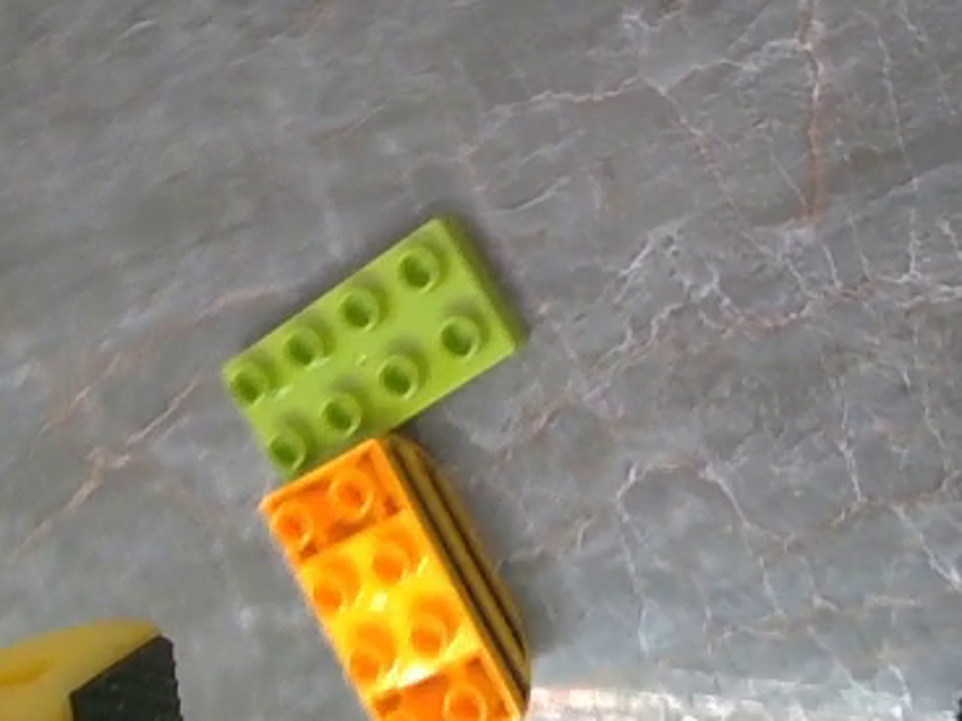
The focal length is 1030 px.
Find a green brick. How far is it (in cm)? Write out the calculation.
Position in the image: (375, 348)
Edges: (331, 287), (411, 416)
Apparent size = √((411 − 331)² + (416 − 287)²) = 152 px
Real size ≈ 3.2 cm
Distance = focal length × real size ÷ apparent size = 1030 × 3.2 ÷ 152 = 21.7 cm
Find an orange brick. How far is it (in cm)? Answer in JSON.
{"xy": [393, 607], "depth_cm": 20.8}
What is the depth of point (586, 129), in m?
0.205
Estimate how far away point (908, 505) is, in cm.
19.3
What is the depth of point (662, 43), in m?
0.198
